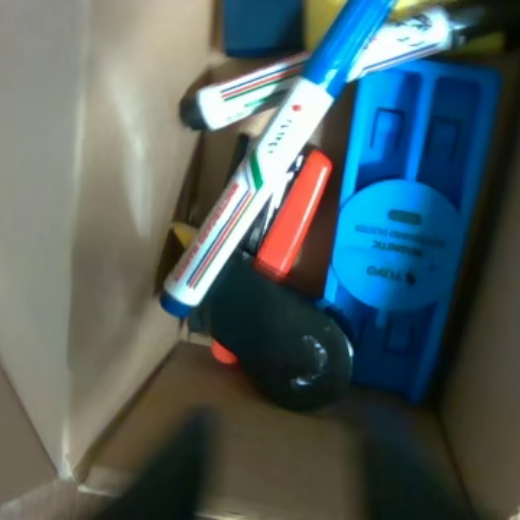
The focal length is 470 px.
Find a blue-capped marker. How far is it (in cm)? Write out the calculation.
Location: (317, 87)
Endpoints: (257, 140), (291, 162)
Size in the image = √((291 - 257)² + (162 - 140)²) = 40 px
Real size ≈ 1.4 cm
Distance from the camera = focal length · real size / size in the image = 470 · 1.4 / 40 = 16.4 cm
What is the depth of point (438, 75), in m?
0.178
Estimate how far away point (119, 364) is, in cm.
17.1
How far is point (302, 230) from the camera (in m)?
0.197
